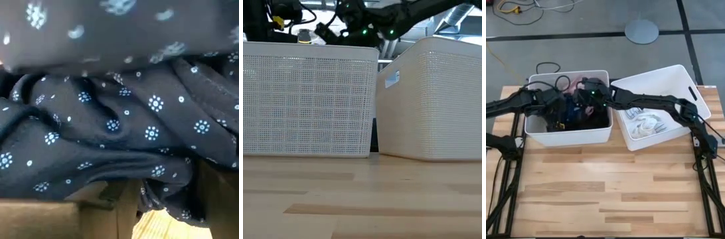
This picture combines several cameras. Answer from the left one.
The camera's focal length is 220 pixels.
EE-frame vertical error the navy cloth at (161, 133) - 2.7 centimetres up.
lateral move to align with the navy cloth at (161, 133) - 0.6 centimetres left.
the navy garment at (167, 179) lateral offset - 0.4 centimetres left.
